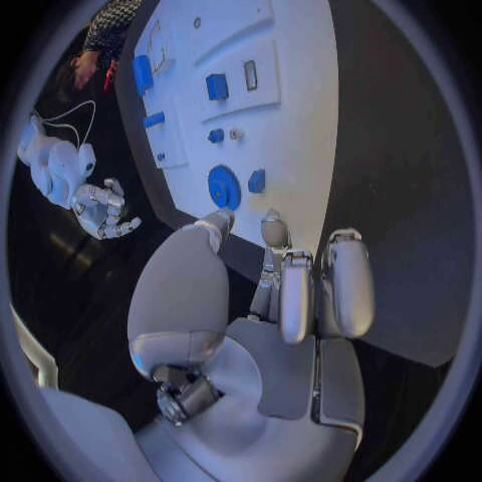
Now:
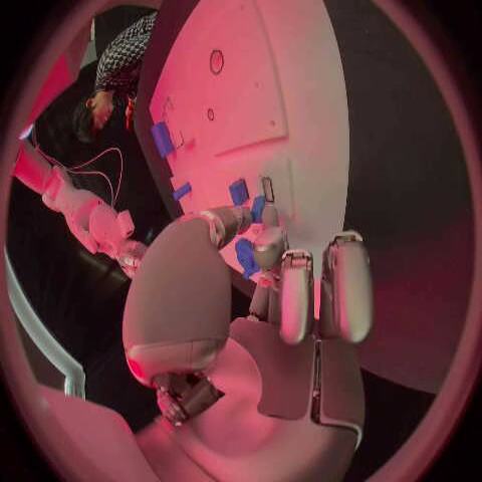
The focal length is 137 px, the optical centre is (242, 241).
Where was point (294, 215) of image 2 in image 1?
[279, 103]
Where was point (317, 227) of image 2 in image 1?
[307, 113]
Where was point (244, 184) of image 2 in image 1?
[223, 79]
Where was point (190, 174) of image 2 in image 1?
[165, 102]
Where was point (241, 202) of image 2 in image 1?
[218, 94]
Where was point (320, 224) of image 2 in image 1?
[310, 108]
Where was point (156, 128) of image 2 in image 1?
[137, 60]
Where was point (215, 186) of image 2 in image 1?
[190, 102]
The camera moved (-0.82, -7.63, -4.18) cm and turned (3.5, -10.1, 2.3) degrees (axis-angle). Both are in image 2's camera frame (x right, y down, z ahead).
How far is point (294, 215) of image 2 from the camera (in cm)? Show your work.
Match in image 1: (279, 103)
Lens distortion: too large to triangulate
Depth by eye ≈ 14.1 cm
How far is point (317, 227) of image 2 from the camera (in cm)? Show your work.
Match in image 1: (307, 113)
Lens distortion: too large to triangulate
Depth by eye ≈ 12.8 cm
